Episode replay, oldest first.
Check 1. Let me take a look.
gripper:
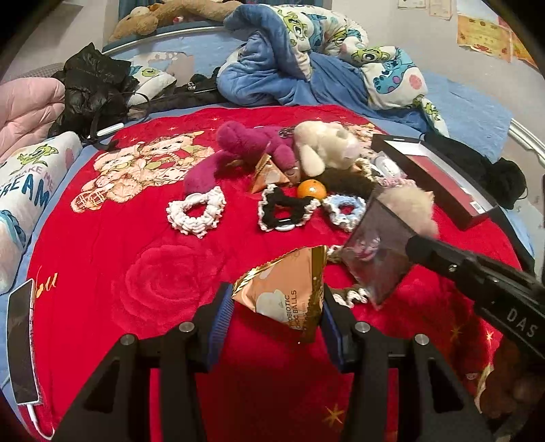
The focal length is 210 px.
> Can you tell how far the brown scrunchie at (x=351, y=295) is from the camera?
Roughly 0.159 m.
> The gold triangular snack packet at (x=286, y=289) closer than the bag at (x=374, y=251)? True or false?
True.
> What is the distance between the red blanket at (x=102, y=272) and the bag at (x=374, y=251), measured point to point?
Roughly 0.267 m.
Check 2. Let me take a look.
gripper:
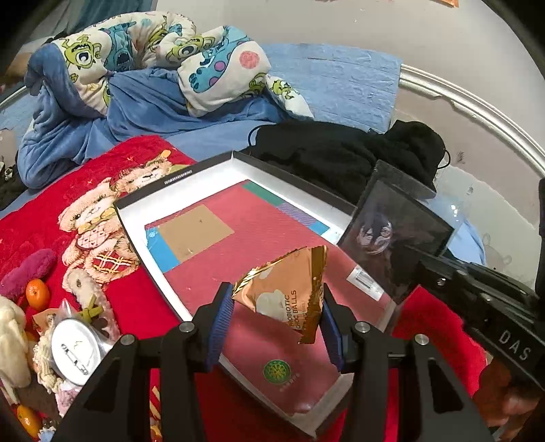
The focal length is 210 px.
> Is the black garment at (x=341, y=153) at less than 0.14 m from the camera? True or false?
False.
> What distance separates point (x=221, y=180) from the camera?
Roughly 0.306 m.
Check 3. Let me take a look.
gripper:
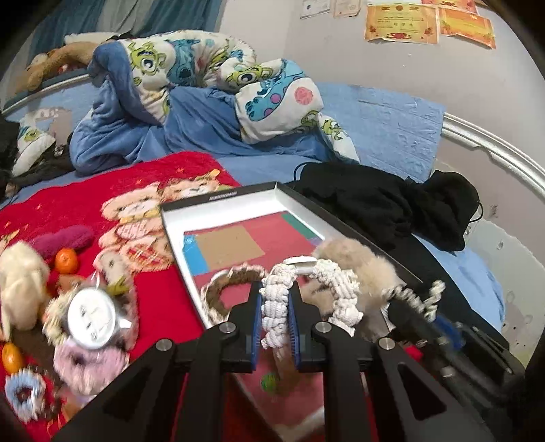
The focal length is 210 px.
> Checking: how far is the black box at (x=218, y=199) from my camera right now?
Roughly 0.319 m.
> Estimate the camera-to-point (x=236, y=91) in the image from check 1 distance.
Roughly 0.675 m.
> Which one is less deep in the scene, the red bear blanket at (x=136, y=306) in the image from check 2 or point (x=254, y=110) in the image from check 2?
The red bear blanket at (x=136, y=306) in the image from check 2.
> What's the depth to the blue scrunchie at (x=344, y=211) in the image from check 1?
Roughly 0.253 m.
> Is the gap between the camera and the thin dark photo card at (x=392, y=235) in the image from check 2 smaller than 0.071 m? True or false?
False.
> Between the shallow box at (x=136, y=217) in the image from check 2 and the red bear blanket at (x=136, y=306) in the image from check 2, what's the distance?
Roughly 0.121 m.
